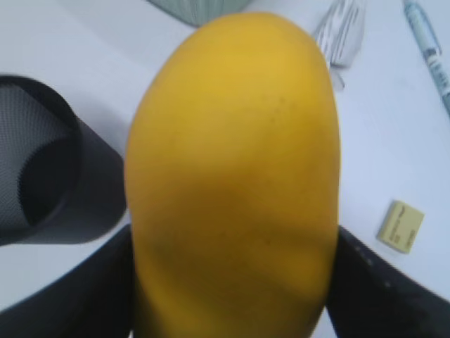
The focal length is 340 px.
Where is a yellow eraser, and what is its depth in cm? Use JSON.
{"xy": [401, 228], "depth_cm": 24.5}
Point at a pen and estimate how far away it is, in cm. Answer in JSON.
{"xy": [416, 15], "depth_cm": 28.4}
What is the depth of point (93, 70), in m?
0.270
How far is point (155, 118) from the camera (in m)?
0.082
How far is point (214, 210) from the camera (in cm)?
7.8
